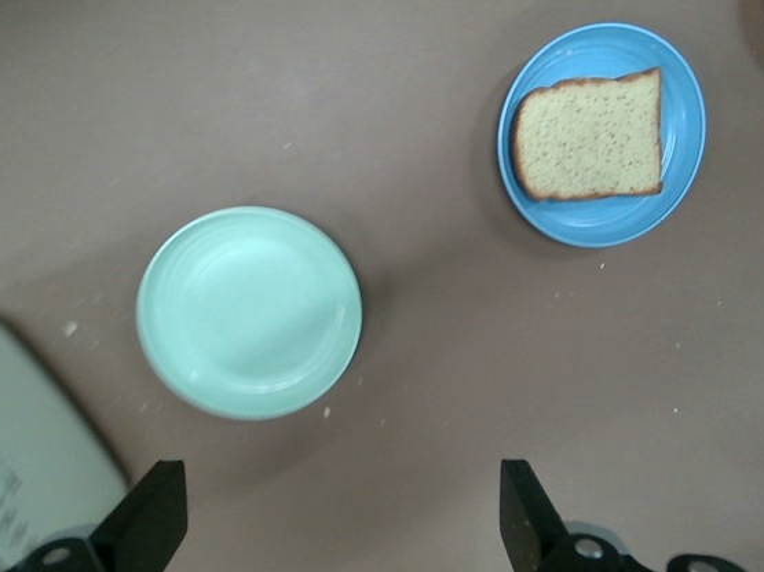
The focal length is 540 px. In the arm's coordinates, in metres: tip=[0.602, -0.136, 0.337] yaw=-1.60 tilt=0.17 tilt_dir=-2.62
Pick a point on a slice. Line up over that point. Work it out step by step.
Slice: at (587, 143)
Where the gripper would land: (334, 255)
Error right in the picture ≈ 0.229 m
Error up in the picture ≈ 0.094 m
Picture right, in the arm's axes = (cos(yaw), sin(yaw)) = (cos(-1.60), sin(-1.60)) = (-0.029, -1.000)
Picture up, in the arm's axes = (-sin(yaw), cos(yaw)) = (1.000, -0.029)
Move = error right × picture right + error up × picture up = 0.229 × (-0.029, -1.000) + 0.094 × (1.000, -0.029) = (0.087, -0.232) m
Target = tip + move = (0.602, -0.136) + (0.087, -0.232) = (0.689, -0.368) m
Distance to move = √(0.087² + (-0.232)²) = 0.248 m
Lined up before moving (within 0.02 m)? 0.248 ≥ 0.02, so no
